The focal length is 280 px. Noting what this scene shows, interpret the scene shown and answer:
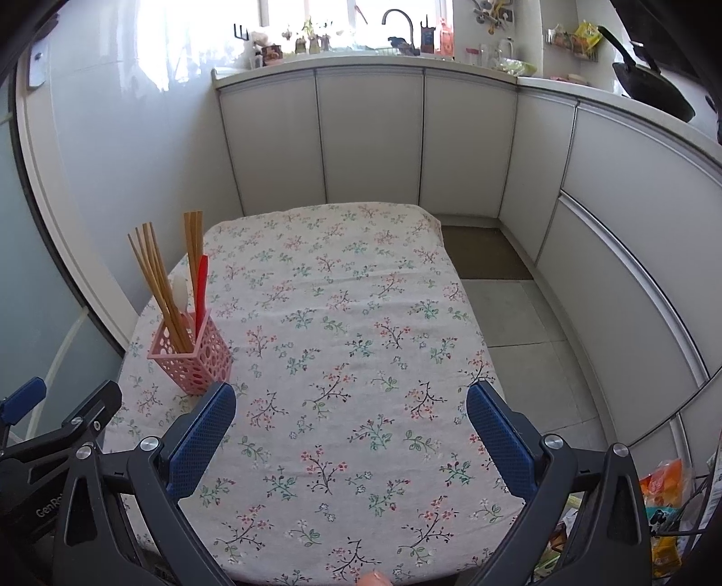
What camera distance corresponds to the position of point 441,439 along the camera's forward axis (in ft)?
0.949

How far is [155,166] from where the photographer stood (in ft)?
1.830

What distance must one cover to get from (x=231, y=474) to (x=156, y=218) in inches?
27.13

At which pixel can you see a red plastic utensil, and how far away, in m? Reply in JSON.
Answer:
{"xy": [202, 289], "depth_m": 0.296}

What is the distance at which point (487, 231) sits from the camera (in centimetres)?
120.4

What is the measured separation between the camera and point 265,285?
0.503 metres

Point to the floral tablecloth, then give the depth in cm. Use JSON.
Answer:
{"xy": [343, 343], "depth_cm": 39.9}

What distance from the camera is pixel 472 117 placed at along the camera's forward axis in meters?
0.831

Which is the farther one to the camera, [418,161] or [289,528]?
[418,161]

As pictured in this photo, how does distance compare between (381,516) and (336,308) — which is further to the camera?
(336,308)

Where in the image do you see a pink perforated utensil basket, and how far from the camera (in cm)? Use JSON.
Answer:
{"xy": [193, 358], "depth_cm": 27.0}

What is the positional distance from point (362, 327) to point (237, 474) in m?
0.274

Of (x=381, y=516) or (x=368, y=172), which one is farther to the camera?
(x=368, y=172)

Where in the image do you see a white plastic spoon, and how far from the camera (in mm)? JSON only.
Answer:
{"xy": [179, 289], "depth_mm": 294}

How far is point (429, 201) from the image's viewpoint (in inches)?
44.04

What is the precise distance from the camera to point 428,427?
30.1 cm

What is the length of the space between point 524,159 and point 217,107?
4.031ft

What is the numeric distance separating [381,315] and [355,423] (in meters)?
0.179

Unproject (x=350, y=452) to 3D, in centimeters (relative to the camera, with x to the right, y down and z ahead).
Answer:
(-0.2, 17.0, 28.6)

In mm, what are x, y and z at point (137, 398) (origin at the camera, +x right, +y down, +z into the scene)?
(-339, 149, 322)

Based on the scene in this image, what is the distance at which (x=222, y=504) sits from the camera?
0.233m
